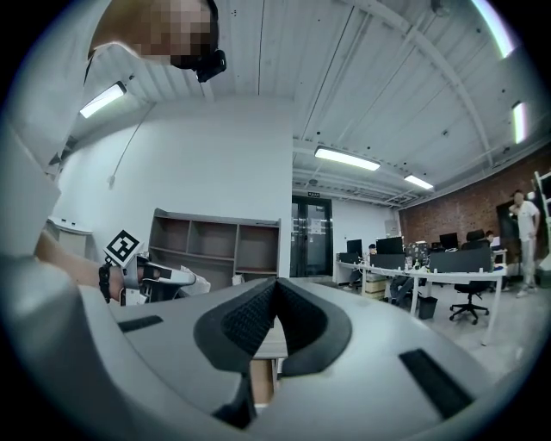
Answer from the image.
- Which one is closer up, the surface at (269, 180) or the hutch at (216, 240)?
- Going with the hutch at (216, 240).
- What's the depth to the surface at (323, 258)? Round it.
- 3.7 metres.
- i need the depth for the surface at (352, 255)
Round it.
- 2.8 metres.
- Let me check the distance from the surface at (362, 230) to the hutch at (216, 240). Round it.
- Just about 4.5 metres.
